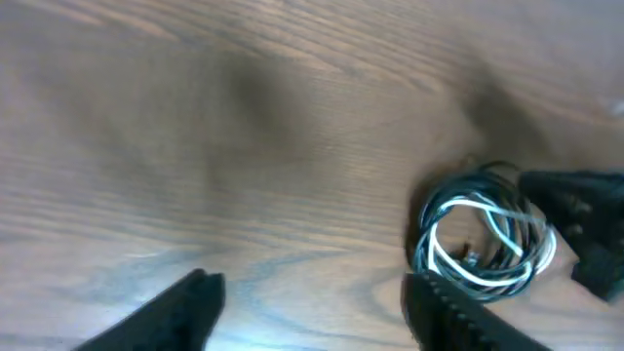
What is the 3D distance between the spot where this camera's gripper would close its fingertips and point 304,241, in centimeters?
19.3

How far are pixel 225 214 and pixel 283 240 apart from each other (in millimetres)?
55

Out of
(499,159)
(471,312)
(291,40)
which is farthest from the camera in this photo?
(499,159)

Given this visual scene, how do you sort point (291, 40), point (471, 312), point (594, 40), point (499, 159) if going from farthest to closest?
1. point (594, 40)
2. point (499, 159)
3. point (291, 40)
4. point (471, 312)

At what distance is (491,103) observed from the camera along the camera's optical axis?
0.386 meters

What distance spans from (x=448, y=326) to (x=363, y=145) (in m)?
0.257

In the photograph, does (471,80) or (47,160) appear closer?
(47,160)

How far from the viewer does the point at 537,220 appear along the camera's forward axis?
1.074 feet

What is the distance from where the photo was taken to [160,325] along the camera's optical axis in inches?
2.57

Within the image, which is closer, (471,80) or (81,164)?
(81,164)

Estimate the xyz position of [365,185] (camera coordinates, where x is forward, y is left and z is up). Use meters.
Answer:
(0.314, -0.050, -0.009)

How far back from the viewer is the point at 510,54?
414 mm

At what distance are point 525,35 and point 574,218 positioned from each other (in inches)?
12.26

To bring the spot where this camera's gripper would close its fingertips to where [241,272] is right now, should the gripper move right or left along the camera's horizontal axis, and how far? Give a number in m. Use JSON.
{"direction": "left", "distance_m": 0.060}

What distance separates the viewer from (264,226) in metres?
0.279

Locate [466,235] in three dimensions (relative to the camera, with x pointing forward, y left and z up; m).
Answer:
(0.339, -0.163, -0.064)

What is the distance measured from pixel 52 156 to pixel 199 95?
0.400 feet

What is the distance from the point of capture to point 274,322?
26.6cm

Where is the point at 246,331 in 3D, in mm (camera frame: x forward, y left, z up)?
(258, 56, -127)

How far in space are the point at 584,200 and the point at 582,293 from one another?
0.750 feet

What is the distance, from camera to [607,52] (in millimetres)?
476

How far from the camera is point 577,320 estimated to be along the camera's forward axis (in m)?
0.364

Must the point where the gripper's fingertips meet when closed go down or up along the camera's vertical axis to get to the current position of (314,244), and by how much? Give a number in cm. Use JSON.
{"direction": "down", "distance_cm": 2.8}

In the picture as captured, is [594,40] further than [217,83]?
Yes

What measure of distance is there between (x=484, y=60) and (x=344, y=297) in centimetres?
33.5

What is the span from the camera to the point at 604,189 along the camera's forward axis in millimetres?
220

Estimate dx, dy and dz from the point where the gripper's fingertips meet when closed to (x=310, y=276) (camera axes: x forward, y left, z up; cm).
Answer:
(18.7, 0.3, -5.5)
